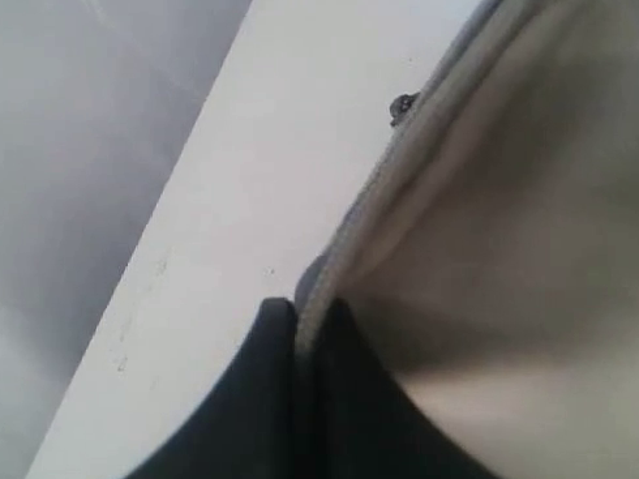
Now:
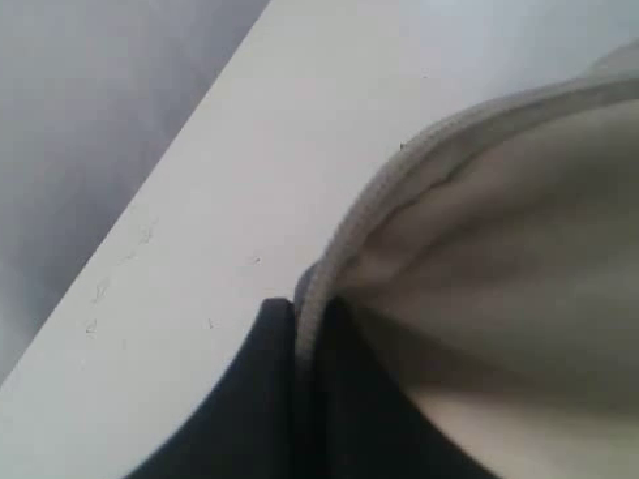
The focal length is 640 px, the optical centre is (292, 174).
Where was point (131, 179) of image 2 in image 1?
[139, 212]
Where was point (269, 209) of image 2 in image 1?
[275, 219]
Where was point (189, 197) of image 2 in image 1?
[197, 220]
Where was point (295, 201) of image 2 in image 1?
[299, 206]
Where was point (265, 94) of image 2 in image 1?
[255, 106]
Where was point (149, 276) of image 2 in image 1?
[169, 305]
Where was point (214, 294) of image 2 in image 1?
[234, 312]
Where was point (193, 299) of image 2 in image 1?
[214, 321]
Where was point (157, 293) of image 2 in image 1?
[179, 320]
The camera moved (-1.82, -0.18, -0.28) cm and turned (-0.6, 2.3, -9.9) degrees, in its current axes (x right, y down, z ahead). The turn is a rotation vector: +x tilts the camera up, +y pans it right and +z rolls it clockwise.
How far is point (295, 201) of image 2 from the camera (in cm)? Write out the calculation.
Same point in image 1: (299, 206)
Lens distortion: small
With the camera's turn undone = (299, 206) rotated by (0.6, -2.3, 9.9) degrees = (268, 198)
Parallax in x = 268 - 295 = -27 px
Pixels from centre = 268 - 292 = -24 px
Depth = (focal length × move right - pixels from centre × move ahead) / parallax = (640 × (-1.82) - (-24) × (-0.28)) / (-27) = (-1164.8 - 6.72) / (-27) = -1171.52 / (-27) = 43.4 cm
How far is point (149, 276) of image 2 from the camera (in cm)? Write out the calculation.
Same point in image 1: (169, 305)
Lens distortion: small
With the camera's turn undone = (169, 305) rotated by (0.6, -2.3, 9.9) degrees = (122, 274)
Parallax in x = 122 - 149 = -27 px
Pixels from centre = 122 - 292 = -170 px
Depth = (focal length × move right - pixels from centre × move ahead) / parallax = (640 × (-1.82) - (-170) × (-0.28)) / (-27) = (-1164.8 - 47.6) / (-27) = -1212.4 / (-27) = 44.9 cm
